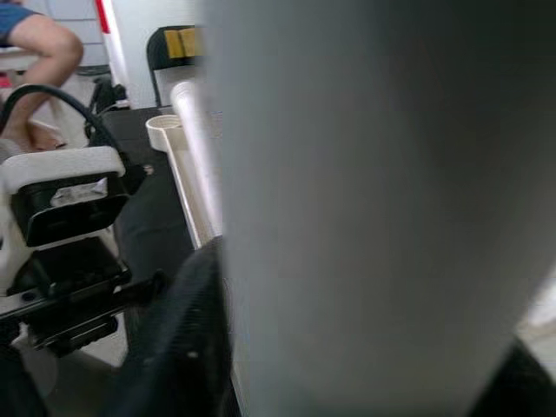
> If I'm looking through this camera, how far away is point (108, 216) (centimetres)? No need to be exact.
16
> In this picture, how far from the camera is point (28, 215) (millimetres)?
133
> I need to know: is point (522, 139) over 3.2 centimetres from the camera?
yes
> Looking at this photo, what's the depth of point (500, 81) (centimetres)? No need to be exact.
4
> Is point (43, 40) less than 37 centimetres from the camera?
no
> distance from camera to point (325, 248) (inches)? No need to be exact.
2
